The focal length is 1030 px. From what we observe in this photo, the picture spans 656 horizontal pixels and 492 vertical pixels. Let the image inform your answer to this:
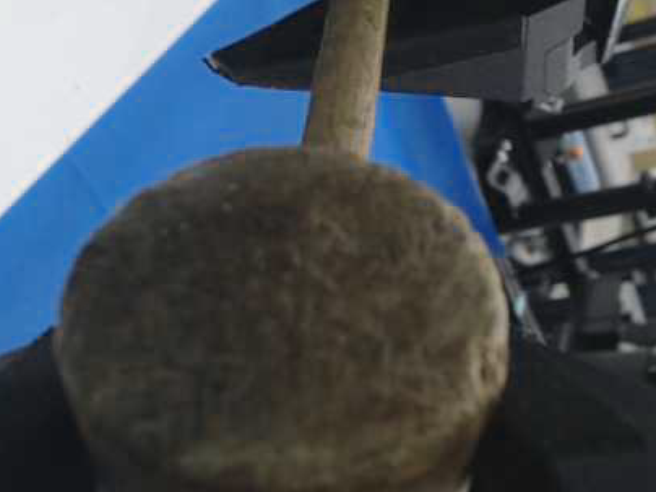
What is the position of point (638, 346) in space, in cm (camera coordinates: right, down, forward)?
(25.4, 8.2, 85.4)

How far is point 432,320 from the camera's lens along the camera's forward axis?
0.298ft

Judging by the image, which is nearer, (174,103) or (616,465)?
(616,465)

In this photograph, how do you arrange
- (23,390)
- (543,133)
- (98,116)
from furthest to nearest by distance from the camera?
(543,133), (98,116), (23,390)

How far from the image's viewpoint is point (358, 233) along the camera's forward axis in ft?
0.314

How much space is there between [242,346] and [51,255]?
0.312 meters

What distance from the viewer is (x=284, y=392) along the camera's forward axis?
0.085 m

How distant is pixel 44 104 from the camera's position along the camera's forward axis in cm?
38.6

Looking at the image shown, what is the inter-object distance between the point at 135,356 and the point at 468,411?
2.8 centimetres

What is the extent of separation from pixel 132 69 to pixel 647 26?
2.350m

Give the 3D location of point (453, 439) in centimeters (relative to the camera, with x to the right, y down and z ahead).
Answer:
(1.0, 1.6, 8.6)

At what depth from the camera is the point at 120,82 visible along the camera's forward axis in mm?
427

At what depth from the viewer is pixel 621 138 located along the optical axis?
9.189 ft

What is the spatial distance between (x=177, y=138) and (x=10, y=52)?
10.4 cm

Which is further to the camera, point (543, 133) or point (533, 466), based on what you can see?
point (543, 133)

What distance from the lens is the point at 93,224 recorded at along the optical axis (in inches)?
15.98

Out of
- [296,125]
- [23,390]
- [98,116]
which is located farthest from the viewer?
[296,125]

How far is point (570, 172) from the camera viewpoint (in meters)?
2.458

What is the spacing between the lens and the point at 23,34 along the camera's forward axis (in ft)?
1.252

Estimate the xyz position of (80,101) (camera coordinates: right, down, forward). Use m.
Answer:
(-0.097, -0.057, 0.404)

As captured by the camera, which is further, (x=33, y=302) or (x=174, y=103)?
(x=174, y=103)

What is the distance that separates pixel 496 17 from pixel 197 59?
0.895 ft
